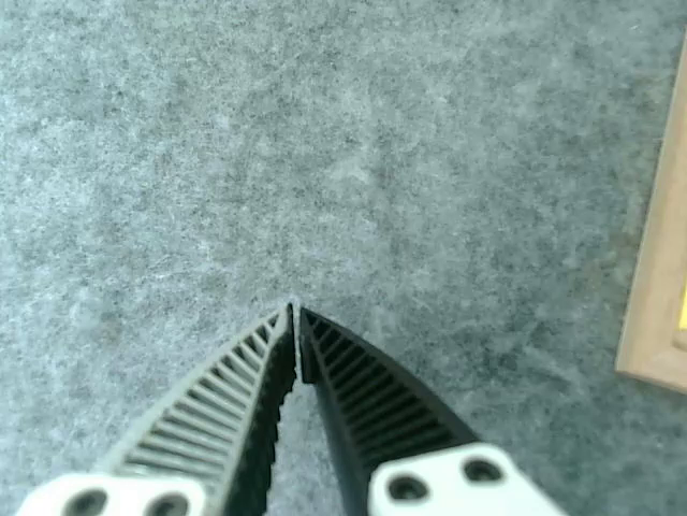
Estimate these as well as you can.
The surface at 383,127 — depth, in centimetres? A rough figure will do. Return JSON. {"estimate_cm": 16}
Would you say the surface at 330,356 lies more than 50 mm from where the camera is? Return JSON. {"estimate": true}
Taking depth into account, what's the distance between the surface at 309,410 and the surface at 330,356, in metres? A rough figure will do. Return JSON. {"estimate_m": 0.04}
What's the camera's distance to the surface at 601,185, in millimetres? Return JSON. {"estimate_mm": 151}
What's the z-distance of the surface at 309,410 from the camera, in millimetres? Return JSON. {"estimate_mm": 141}
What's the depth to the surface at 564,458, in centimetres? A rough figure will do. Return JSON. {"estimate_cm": 14}
